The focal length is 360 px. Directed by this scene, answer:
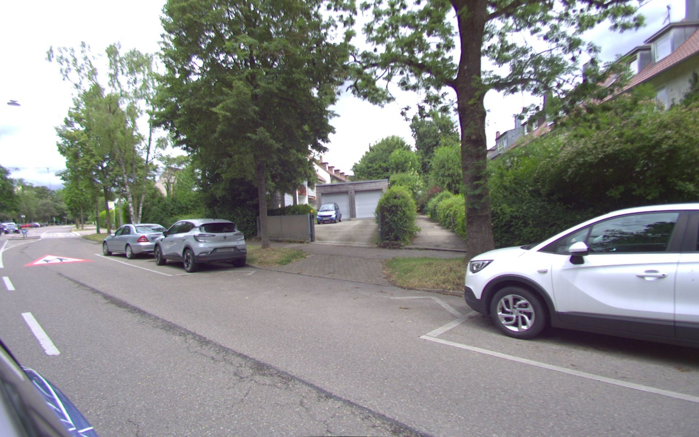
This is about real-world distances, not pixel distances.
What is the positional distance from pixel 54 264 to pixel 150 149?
1409 cm

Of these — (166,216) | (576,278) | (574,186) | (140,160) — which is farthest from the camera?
(166,216)

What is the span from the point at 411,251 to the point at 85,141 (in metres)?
29.9

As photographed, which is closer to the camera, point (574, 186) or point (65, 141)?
point (574, 186)

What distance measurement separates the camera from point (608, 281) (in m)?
3.79

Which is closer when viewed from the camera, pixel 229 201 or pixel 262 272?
pixel 262 272

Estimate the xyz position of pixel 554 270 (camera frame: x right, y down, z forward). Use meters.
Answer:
(2.40, 0.59, 4.14)

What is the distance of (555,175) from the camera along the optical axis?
1025 cm

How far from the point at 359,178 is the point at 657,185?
99.2ft

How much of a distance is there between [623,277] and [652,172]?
298 inches

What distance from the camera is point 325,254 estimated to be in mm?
13839

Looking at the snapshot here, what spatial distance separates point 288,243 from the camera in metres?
18.4

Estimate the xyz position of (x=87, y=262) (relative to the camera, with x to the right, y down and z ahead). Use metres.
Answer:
(-10.57, 1.79, 14.97)

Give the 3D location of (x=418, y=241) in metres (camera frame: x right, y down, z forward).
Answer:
(3.22, 1.01, 15.60)

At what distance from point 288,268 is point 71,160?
30.9m

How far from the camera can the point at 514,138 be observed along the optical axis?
4427 cm

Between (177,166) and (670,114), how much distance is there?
1392 inches

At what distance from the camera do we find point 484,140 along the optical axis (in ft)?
24.8

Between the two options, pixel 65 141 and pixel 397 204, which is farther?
pixel 65 141

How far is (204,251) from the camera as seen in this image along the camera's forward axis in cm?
1047

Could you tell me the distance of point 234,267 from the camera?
11.8 metres

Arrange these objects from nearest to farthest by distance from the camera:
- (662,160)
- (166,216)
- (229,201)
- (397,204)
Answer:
1. (662,160)
2. (397,204)
3. (229,201)
4. (166,216)

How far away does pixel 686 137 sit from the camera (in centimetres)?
782
